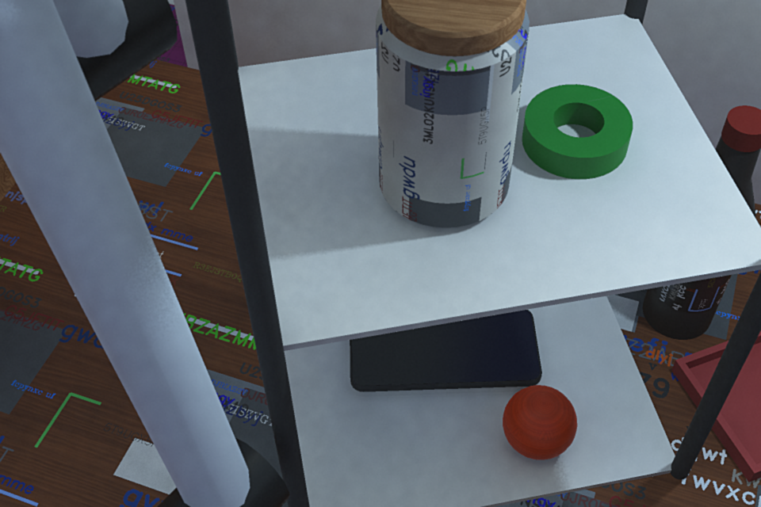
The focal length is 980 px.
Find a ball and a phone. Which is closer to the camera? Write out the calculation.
Ball: at (540, 422), depth ≈ 73.2 cm
Phone: at (449, 356), depth ≈ 82.5 cm
Comparison: 73.2 < 82.5
Answer: ball
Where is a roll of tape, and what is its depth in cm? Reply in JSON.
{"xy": [573, 150], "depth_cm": 59.7}
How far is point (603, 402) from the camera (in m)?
0.803
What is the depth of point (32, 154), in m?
0.362
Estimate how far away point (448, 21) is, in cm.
47.7
